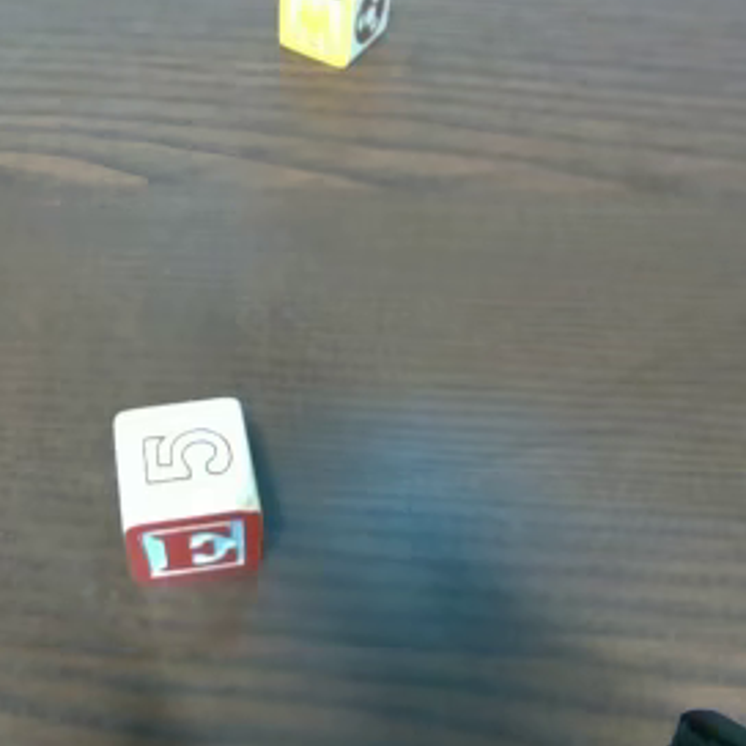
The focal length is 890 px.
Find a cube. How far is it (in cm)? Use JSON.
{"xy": [335, 4], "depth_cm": 31.2}
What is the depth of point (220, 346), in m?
0.256
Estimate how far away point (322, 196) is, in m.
0.291
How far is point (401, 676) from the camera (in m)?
0.202
